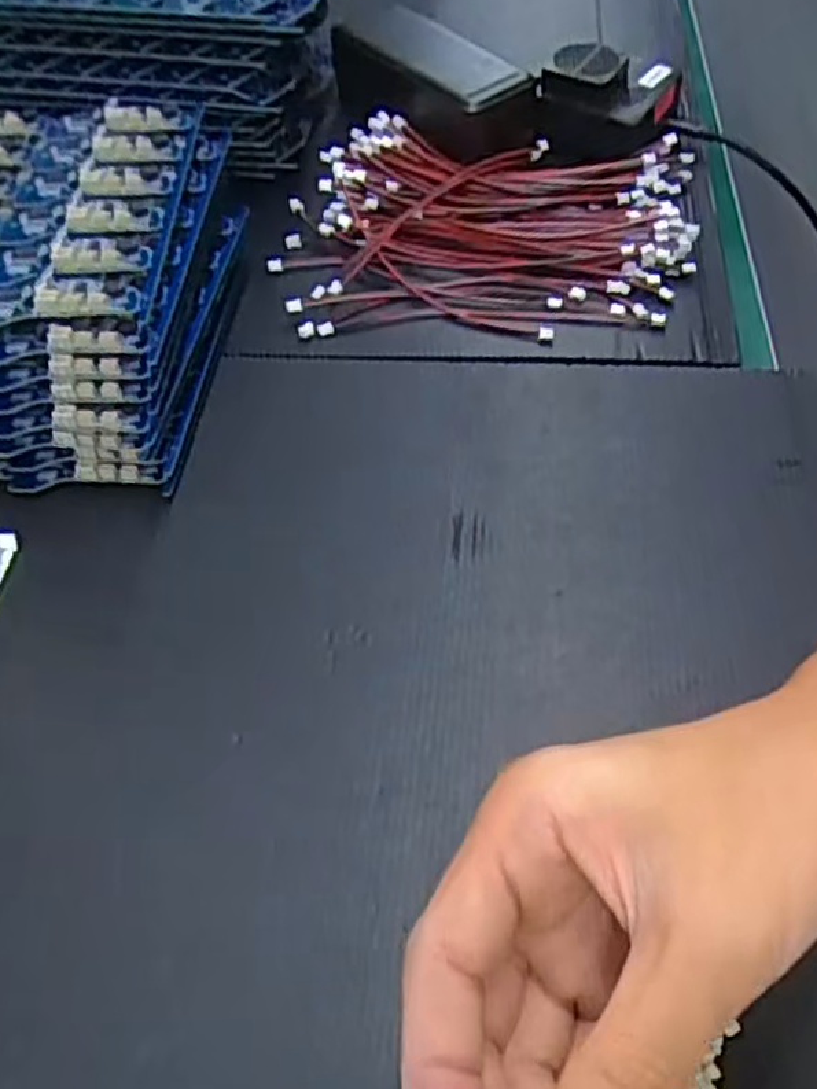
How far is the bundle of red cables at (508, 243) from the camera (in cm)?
49.7
